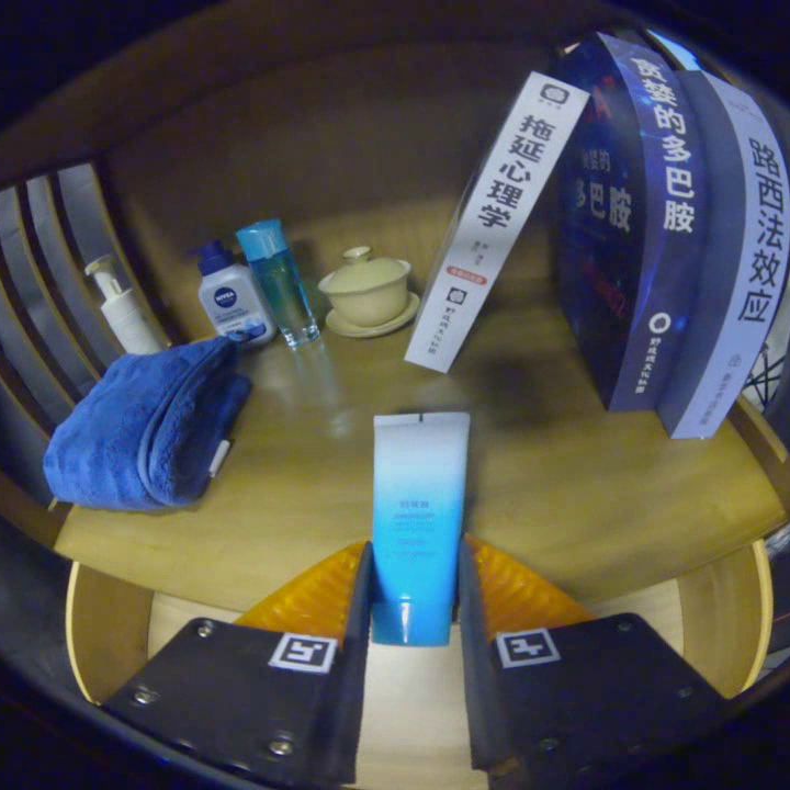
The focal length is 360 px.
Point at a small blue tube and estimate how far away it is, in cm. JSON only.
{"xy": [420, 440], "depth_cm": 12.5}
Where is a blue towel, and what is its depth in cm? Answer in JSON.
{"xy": [132, 446], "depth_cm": 16.8}
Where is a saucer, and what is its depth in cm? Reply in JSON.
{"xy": [337, 325], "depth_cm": 31.1}
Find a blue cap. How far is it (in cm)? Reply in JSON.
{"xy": [259, 237], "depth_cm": 24.2}
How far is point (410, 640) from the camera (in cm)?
11.1
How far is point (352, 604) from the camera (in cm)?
9.0
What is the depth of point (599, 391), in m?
0.217
